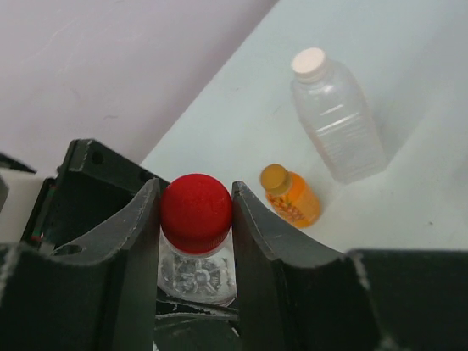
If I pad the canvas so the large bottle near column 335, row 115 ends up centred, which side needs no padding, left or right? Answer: left
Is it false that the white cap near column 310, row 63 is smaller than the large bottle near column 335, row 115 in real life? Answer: no
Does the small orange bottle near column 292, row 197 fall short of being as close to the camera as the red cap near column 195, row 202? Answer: yes
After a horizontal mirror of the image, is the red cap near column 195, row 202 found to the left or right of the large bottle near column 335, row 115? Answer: right
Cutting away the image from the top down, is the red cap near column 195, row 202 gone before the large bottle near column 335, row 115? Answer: no
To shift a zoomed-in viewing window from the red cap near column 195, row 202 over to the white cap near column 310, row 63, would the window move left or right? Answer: right
